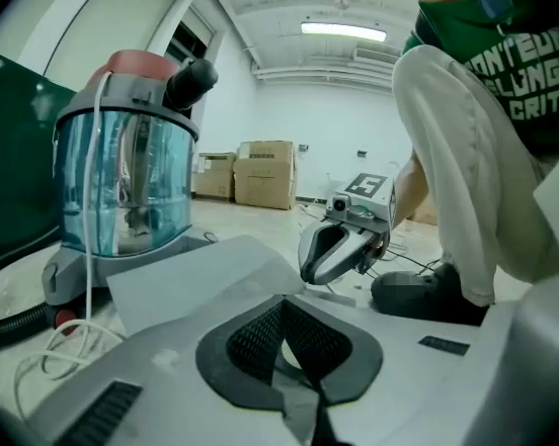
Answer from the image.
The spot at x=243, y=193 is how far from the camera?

148 cm

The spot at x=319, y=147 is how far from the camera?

258 cm

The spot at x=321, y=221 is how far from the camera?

24 cm

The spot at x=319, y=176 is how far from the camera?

269 cm

